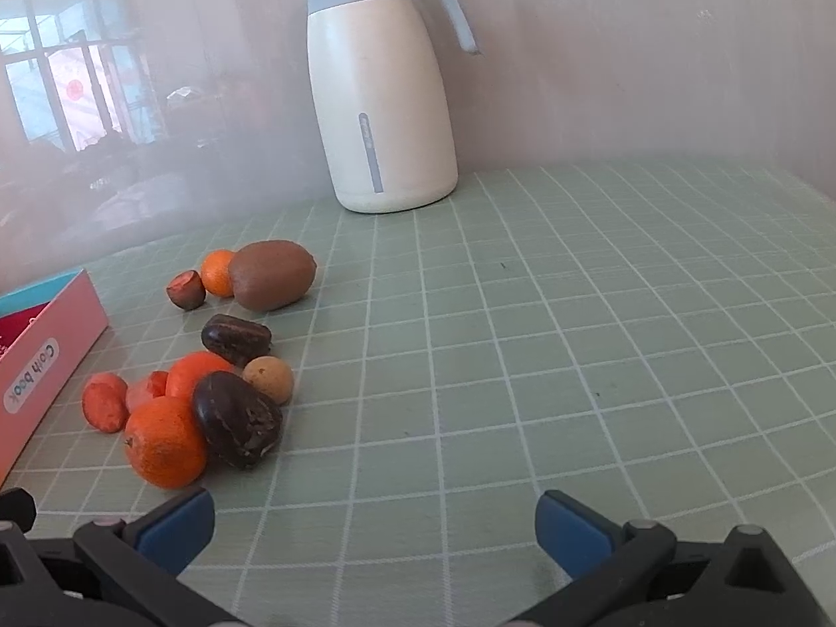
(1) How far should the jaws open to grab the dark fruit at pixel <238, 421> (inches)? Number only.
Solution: 1.7
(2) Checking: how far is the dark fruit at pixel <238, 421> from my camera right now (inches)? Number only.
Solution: 8.2
